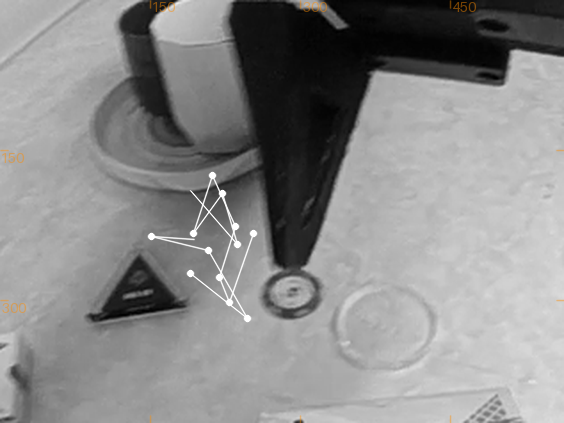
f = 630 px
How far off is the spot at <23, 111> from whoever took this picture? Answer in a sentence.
The spot at <23, 111> has a depth from the camera of 61.3 cm.
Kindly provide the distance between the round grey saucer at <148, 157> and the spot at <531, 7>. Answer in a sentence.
Going straight from the round grey saucer at <148, 157> to the spot at <531, 7> covers 41.2 cm.
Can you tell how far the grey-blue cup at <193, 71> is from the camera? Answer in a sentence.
The distance from the camera to the grey-blue cup at <193, 71> comes out to 44.0 cm.
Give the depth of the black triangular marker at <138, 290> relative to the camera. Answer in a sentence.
The black triangular marker at <138, 290> has a depth from the camera of 42.3 cm.
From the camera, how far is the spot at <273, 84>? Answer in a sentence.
The estimated depth of the spot at <273, 84> from the camera is 16.5 cm.
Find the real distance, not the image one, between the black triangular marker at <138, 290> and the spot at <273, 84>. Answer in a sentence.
The Euclidean distance from the black triangular marker at <138, 290> to the spot at <273, 84> measures 28.9 cm.
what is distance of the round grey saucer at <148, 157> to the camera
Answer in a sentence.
The distance from the camera to the round grey saucer at <148, 157> is 51.2 cm.
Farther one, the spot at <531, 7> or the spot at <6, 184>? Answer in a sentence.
Given the spot at <531, 7> and the spot at <6, 184>, the farther one from the lens is the spot at <6, 184>.
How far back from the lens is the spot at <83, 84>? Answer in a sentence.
From where the picture was taken, the spot at <83, 84> is about 63.5 cm away.
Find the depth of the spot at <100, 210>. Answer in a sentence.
From the viewpoint of this photo, the spot at <100, 210> is 49.1 cm away.
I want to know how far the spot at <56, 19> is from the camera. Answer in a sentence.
The distance from the camera to the spot at <56, 19> comes out to 79.9 cm.
